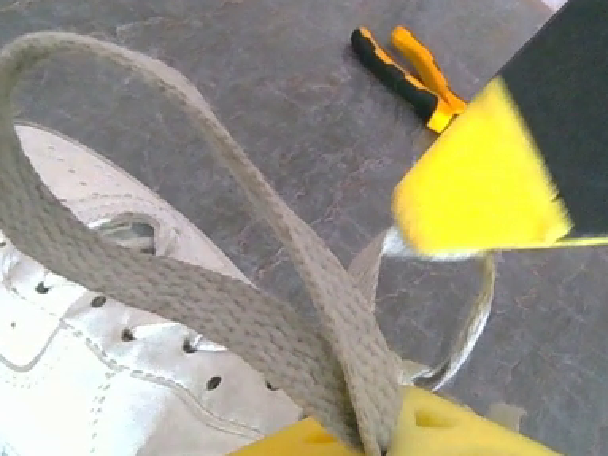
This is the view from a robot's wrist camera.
**Assuming grippers parked at each side edge of the image and the closer one picks things up, will the right gripper pick up the white sneaker?
A. yes
B. no**
B.

**Suppose someone pokes the white sneaker so it slides left in the picture; does it go away from the centre or toward the centre of the frame?
A. toward the centre
B. away from the centre**
B.

